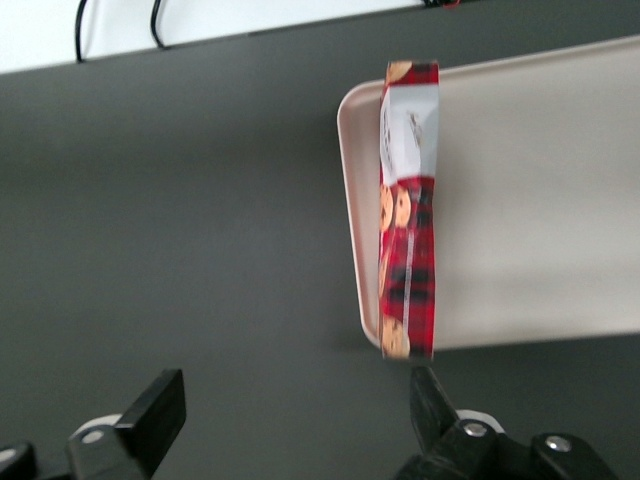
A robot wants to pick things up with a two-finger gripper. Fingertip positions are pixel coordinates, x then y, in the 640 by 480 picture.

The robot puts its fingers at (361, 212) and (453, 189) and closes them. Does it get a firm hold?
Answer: Yes

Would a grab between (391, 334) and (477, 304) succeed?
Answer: No

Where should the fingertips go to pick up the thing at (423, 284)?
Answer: [[371, 211], [442, 211]]

